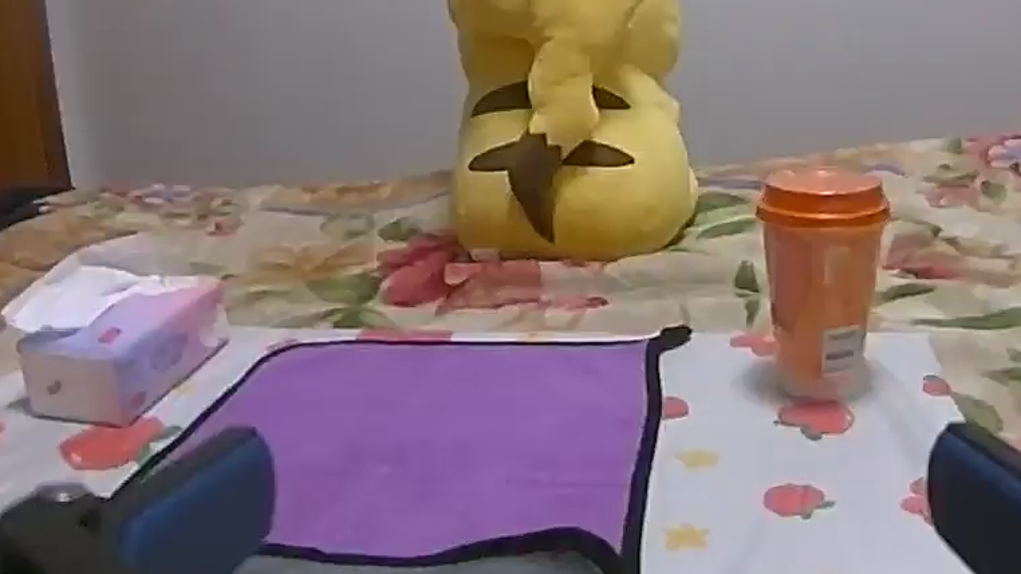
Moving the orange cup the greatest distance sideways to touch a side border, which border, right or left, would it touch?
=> Left.
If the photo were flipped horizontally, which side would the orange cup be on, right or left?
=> Left.
